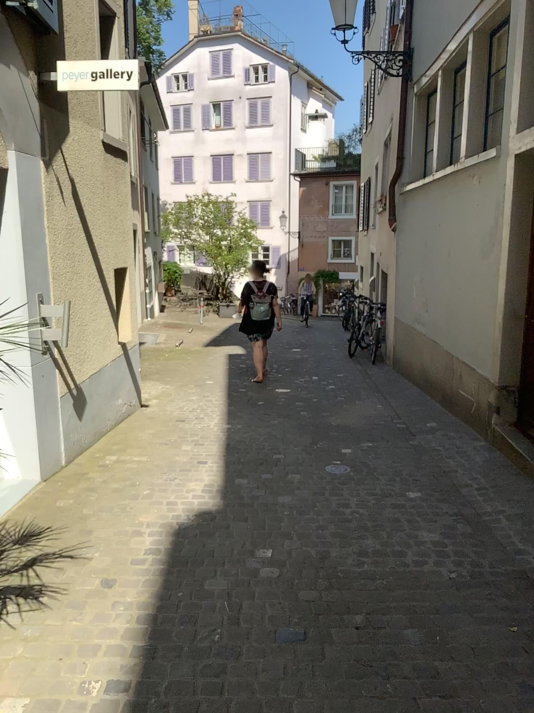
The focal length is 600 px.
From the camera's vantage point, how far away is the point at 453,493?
3947mm

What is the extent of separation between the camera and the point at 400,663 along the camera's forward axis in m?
2.27

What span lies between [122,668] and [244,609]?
1.91 ft

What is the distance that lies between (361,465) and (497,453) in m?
1.09

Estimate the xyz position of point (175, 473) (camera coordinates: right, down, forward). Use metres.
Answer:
(-0.67, 0.86, 4.32)

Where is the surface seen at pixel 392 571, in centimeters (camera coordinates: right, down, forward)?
(62, 107, 295)

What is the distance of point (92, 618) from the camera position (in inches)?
99.3

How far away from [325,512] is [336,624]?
3.84 ft

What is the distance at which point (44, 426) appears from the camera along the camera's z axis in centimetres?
412

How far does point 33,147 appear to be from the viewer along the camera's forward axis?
12.4ft

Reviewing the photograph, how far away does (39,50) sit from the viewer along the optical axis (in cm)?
398

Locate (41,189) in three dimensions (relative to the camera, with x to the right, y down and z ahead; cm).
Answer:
(-149, -109, 392)

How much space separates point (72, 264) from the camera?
178 inches

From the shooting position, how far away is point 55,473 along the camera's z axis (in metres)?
4.30

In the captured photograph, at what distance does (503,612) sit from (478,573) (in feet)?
1.09

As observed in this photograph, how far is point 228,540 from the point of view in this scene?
10.7 feet

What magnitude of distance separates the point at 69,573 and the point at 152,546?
452mm

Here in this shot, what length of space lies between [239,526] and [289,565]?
525 mm
